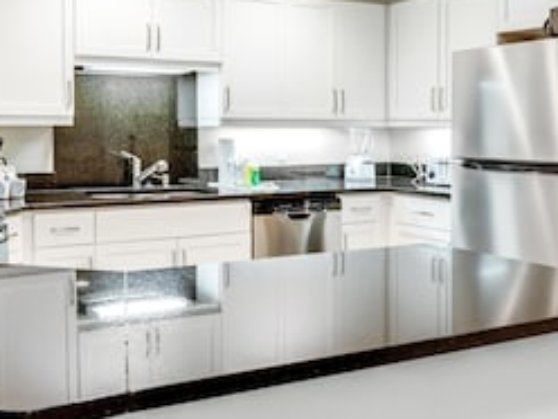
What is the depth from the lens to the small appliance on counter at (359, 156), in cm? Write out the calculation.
Opposite edges: (359, 127), (359, 185)
Real span across the view: about 37.1 cm
Span in pixels = 185 - 127 = 58 px
Focal length: about 900 px
Depth = focal length * real span / span in pixels = 900 * 37.1 / 58 = 575.7 cm
